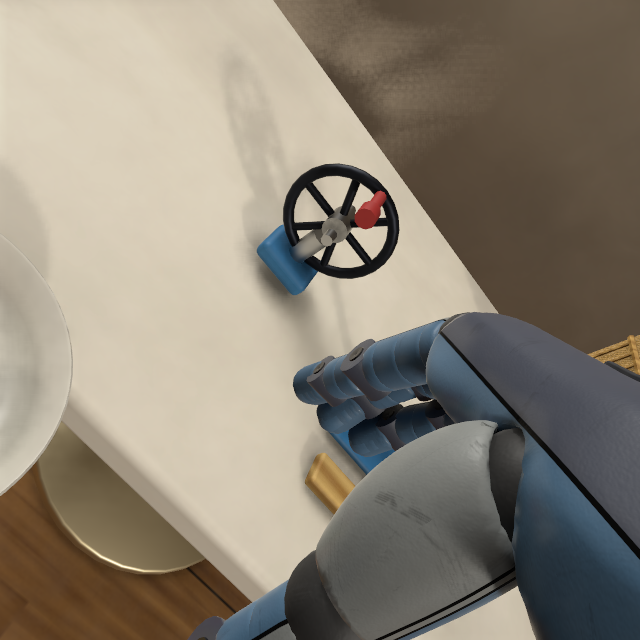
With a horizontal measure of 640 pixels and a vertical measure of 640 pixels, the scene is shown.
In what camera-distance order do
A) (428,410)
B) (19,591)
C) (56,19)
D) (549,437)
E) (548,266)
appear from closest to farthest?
1. (549,437)
2. (428,410)
3. (56,19)
4. (19,591)
5. (548,266)

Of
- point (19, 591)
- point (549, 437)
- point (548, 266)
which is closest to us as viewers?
point (549, 437)

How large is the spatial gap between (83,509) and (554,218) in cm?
202.6

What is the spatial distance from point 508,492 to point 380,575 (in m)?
0.023

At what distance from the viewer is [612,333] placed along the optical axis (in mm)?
2403

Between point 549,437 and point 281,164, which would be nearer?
point 549,437

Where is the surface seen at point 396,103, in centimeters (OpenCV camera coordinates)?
(31.7, -89.6, 218.7)

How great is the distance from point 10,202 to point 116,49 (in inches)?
13.38

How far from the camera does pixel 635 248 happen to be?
2178mm

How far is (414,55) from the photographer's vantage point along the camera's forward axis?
2072 mm

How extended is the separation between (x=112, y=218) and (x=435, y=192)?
75.98 inches

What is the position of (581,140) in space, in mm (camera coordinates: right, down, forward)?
(1008, -692, 2036)

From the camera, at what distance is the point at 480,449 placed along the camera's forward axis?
0.253ft

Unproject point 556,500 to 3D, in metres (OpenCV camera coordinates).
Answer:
(0.029, 0.022, 0.064)

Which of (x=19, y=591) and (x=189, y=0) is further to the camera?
(x=19, y=591)

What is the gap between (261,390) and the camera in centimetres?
66.6

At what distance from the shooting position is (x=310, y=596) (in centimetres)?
8.6

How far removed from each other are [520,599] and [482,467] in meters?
1.003

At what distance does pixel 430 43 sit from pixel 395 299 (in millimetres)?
1454

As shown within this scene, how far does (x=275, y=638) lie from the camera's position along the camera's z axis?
89 millimetres

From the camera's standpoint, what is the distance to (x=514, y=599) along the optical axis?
89.3 cm

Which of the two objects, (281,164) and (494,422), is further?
(281,164)

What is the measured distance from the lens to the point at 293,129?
1.023 meters
